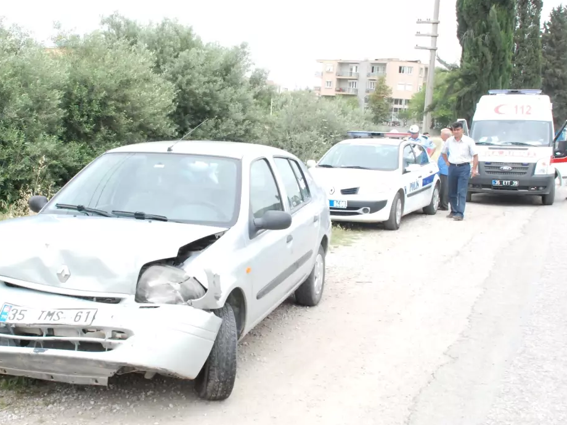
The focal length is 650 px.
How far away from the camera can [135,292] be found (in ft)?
12.3

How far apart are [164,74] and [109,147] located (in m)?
3.80

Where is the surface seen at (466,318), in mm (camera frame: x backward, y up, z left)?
(-6408, -1030, -1779)

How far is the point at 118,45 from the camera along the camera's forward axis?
44.5 ft

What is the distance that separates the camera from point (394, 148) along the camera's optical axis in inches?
484

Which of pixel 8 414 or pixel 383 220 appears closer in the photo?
pixel 8 414

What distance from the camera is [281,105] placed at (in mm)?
21701

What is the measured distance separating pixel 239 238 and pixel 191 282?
693 millimetres

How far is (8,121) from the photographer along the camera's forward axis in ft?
32.4

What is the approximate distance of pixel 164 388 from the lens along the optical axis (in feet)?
14.3

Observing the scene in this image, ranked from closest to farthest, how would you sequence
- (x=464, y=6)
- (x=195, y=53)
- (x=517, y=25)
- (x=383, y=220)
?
(x=383, y=220), (x=195, y=53), (x=464, y=6), (x=517, y=25)

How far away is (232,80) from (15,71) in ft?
23.9

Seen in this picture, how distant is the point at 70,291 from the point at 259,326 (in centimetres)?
246

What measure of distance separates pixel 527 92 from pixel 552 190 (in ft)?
11.0

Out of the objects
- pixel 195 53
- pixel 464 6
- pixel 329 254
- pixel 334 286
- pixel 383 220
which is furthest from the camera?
pixel 464 6

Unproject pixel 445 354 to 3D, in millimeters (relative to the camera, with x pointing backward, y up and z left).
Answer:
(-5372, -1162, -1326)

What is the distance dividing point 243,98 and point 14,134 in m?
7.63

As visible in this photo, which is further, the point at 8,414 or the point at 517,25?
the point at 517,25

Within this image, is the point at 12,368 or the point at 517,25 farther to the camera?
the point at 517,25

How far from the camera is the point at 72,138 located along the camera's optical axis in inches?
464

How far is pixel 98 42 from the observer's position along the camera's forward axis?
13.1 metres

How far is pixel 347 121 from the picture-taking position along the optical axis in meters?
22.4

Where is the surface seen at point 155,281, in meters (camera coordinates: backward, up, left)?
(-3.83, -0.41, 0.76)
